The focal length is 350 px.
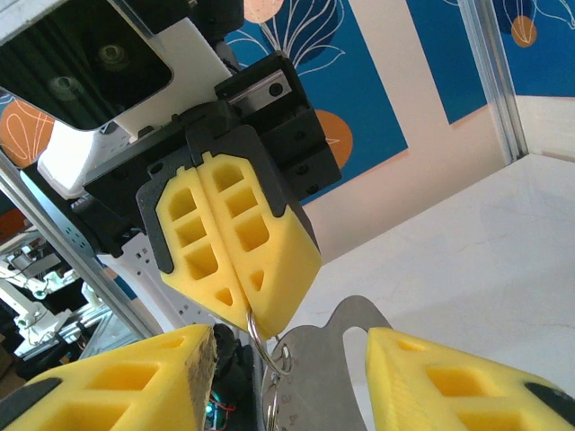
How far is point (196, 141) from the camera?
134 millimetres

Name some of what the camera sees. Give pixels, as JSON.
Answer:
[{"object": "ring", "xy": [267, 345]}, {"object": "flat grey metal tag", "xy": [346, 378]}]

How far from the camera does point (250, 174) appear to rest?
0.400 ft

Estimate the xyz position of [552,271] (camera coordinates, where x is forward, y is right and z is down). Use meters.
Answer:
(0.508, 0.387, 0.082)

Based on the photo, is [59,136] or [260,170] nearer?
[260,170]

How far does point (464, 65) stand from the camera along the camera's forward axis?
773 millimetres

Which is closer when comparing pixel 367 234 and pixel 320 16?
pixel 320 16

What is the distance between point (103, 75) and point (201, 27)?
82mm

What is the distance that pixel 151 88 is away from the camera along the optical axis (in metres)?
0.125

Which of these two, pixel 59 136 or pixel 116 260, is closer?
pixel 59 136

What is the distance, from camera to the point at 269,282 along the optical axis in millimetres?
108

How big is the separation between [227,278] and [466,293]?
1.783 ft

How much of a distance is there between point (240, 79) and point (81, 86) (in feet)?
0.195

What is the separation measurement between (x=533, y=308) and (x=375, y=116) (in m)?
0.486

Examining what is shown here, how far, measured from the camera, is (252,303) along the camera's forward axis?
0.107 metres

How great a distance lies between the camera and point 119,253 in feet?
1.437

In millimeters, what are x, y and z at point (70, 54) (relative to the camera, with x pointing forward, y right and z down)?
(101, -62, -47)

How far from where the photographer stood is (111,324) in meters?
1.111
